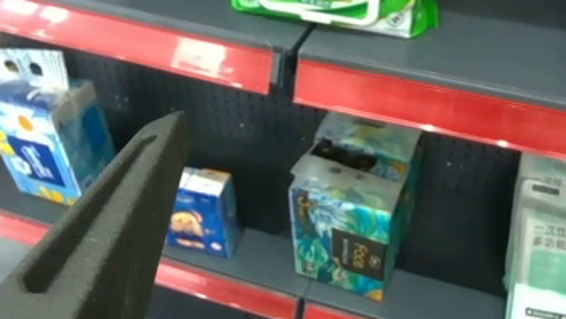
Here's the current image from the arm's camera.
- Is the surface at [361, 189] in front of the surface at [465, 225], as seen from the camera?
- yes
- please estimate depth for the surface at [321, 262]
(Unit: cm)
- approximately 69.6 cm
- Find the distance between the surface at [55, 13] and the camera. (Unit: cm)
- approximately 53.2 cm
- depth of the surface at [382, 205]
(Unit: cm)
- approximately 59.8 cm
- Please report the distance between the lens and the surface at [300, 217]. (Unit: cm)
- approximately 65.2 cm
- How far does the camera sit from the surface at [61, 63]? (Unit: cm)
- approximately 73.1 cm
- how far between the surface at [361, 189] and the surface at [61, 63]
(Unit: cm)
- approximately 43.2 cm
